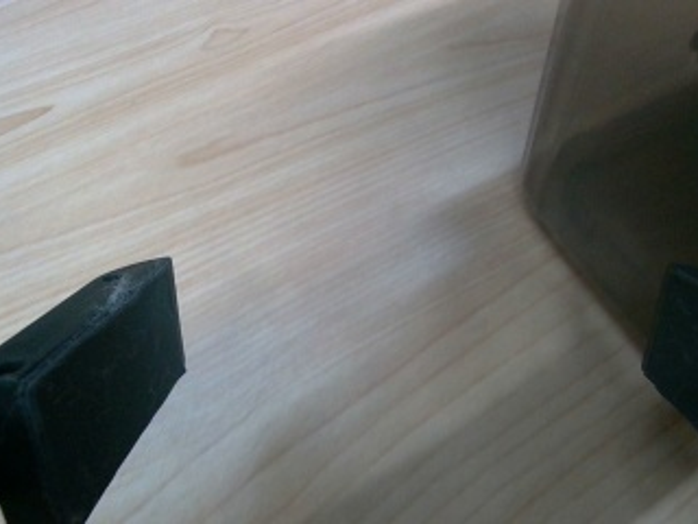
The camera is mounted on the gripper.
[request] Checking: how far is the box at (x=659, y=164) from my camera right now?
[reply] roughly 4.2 in
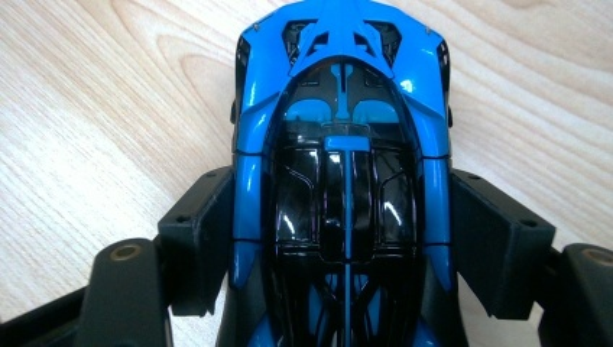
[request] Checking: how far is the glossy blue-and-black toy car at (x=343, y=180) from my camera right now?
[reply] roughly 3.1 in
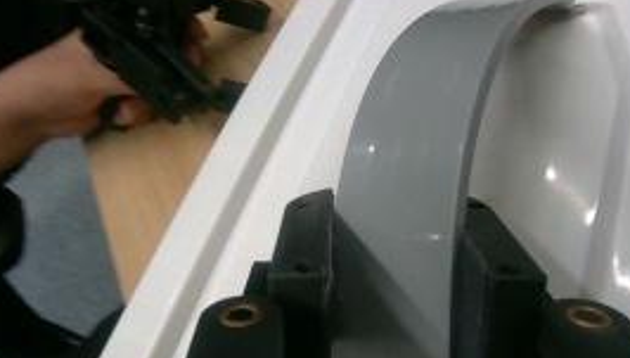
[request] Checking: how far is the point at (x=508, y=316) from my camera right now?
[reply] roughly 2.7 in
